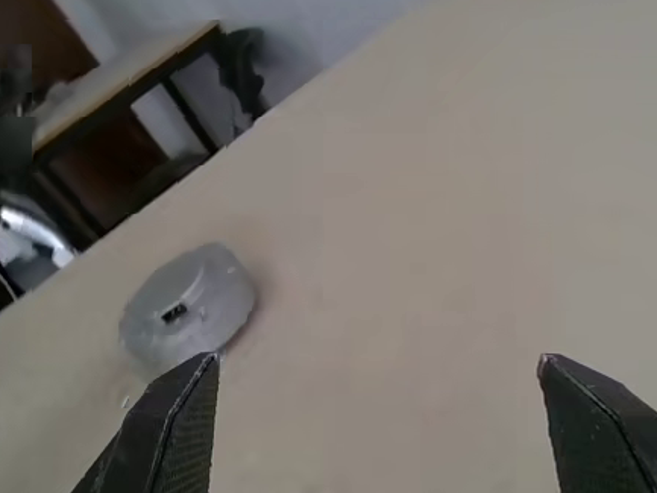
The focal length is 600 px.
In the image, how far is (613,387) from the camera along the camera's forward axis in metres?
0.087

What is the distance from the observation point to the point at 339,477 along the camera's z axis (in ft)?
0.784

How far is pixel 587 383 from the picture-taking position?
0.089 m

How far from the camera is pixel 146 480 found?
0.069 m

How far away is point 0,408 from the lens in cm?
44.7

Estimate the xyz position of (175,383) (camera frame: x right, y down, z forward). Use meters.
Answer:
(-0.023, 0.021, 0.089)

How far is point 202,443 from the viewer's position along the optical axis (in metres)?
0.089

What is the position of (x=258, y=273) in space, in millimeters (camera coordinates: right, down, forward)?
(-49, 20, 419)

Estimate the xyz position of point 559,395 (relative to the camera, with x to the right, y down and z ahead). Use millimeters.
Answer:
(37, 24, 95)

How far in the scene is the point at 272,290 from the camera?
0.391 metres

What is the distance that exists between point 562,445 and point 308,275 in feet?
0.974

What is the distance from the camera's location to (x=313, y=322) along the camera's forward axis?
342mm

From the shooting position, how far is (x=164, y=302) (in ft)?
1.150
